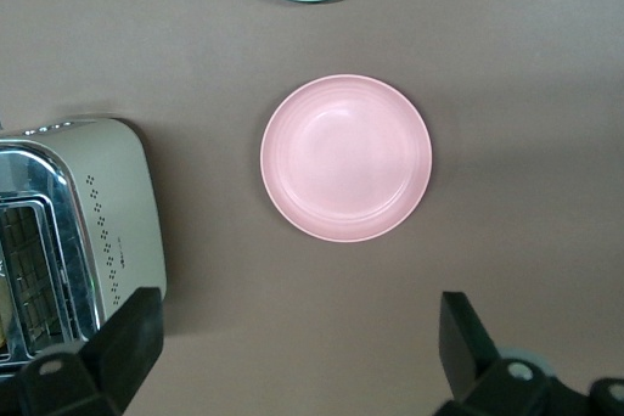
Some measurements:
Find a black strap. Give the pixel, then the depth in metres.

Not visible.

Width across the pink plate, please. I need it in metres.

0.201 m.

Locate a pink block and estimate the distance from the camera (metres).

Not in this picture.

